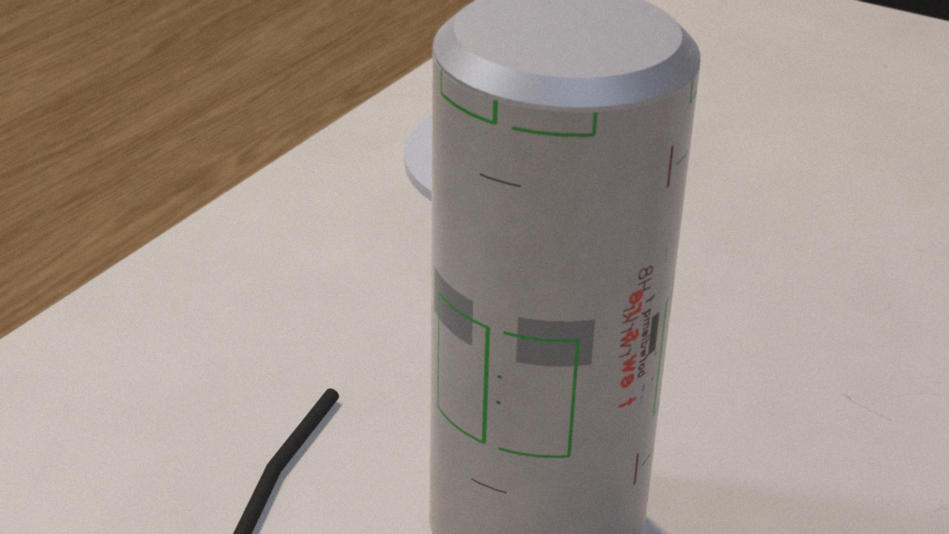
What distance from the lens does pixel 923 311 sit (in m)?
0.434

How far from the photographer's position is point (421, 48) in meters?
2.241

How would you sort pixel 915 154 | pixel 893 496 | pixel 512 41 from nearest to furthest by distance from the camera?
pixel 512 41, pixel 893 496, pixel 915 154

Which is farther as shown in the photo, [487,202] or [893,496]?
[893,496]

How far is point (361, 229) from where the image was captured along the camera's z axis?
467 mm

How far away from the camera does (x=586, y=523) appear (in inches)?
12.41

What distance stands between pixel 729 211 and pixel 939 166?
0.089 m

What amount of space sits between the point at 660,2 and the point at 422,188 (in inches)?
8.07

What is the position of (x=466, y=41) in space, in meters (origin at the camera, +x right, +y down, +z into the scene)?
(-0.002, -0.043, 0.270)

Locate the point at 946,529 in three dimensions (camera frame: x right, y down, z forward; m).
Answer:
(0.119, 0.066, 0.353)

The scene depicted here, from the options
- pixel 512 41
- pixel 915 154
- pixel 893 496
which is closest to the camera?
pixel 512 41

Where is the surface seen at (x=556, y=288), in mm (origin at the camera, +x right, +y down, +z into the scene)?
(16, 4, 279)

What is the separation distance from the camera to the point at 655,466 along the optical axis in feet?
1.216

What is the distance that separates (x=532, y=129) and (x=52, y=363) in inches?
7.91

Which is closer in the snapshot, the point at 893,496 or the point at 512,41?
the point at 512,41

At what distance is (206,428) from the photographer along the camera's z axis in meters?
0.380

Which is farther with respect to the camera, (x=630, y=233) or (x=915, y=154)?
(x=915, y=154)

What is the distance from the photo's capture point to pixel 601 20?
28.0cm

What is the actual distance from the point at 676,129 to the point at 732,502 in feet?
0.418

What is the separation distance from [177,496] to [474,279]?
0.118 m

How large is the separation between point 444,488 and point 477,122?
0.098 metres

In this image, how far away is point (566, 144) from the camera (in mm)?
261

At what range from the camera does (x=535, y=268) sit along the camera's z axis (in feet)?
0.907
